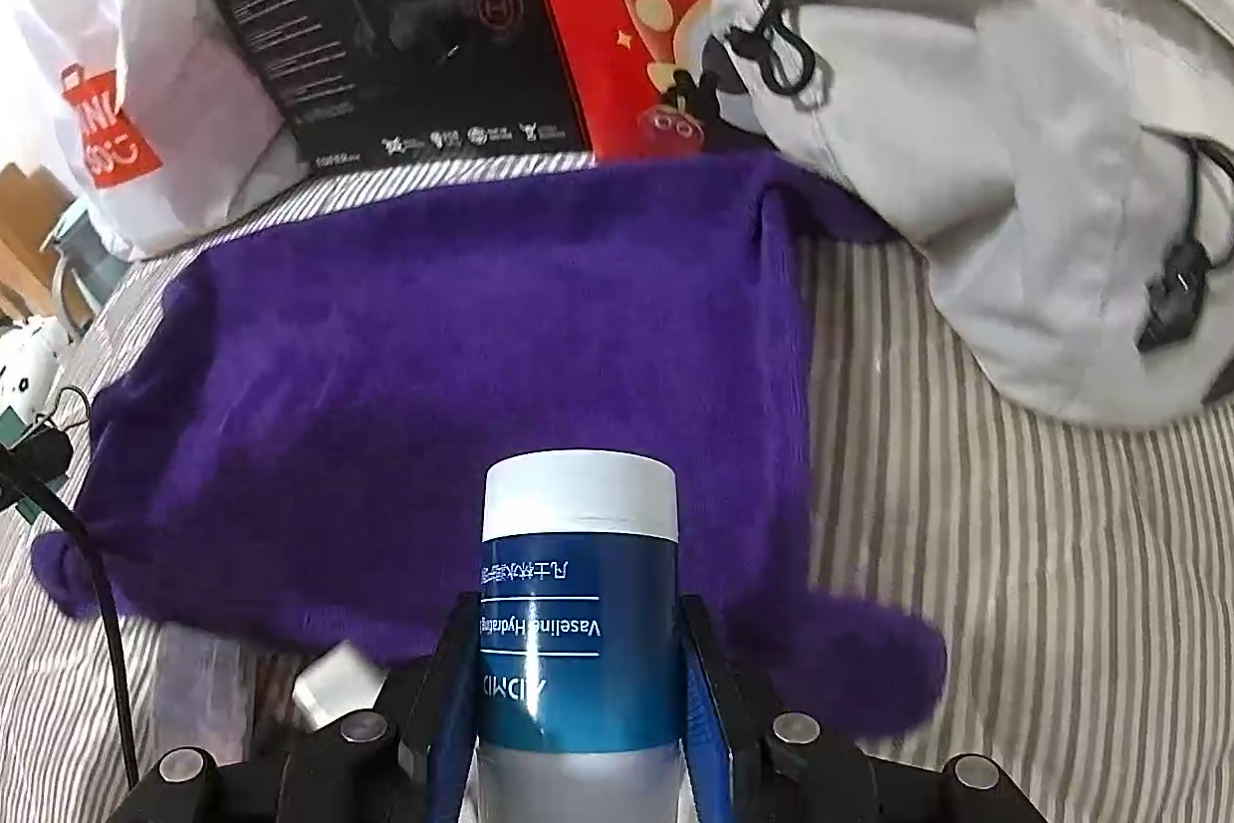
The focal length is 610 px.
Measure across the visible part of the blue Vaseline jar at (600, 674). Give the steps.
Physical size ≈ 3.4 cm
Edge pixels: (479, 673), (682, 675)
Size in pixels = sqrt((682 - 479)^2 + (675 - 673)^2) = 203 px
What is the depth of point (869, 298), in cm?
23.0
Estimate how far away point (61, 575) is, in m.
0.221
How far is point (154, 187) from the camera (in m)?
0.324
